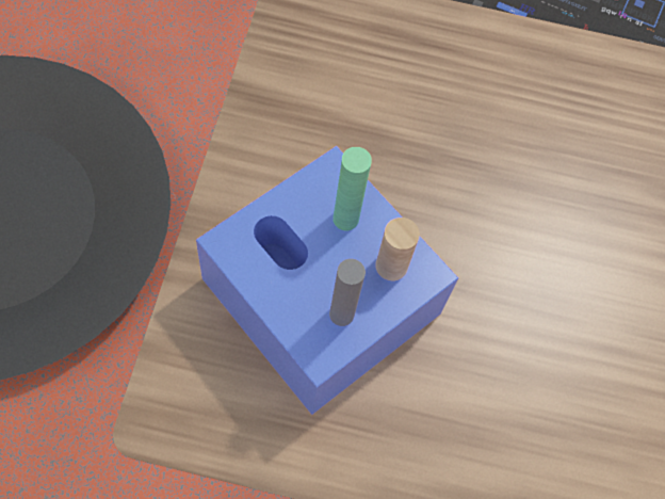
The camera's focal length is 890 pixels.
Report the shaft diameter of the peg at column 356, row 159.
1.3 cm
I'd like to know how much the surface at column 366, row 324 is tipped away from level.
0 degrees
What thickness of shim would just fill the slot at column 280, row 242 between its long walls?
1.8 cm
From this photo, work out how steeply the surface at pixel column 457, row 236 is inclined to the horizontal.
0 degrees
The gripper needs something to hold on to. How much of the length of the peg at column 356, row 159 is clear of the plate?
5.7 cm
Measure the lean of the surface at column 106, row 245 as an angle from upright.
68 degrees
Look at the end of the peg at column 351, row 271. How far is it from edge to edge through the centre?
1.2 cm
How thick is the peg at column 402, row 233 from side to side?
1.6 cm
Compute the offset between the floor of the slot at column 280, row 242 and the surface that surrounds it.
3.3 cm
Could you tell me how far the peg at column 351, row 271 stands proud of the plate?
5.1 cm
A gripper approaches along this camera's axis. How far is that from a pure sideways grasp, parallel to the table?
65 degrees
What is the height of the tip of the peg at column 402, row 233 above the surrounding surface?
3.6 cm
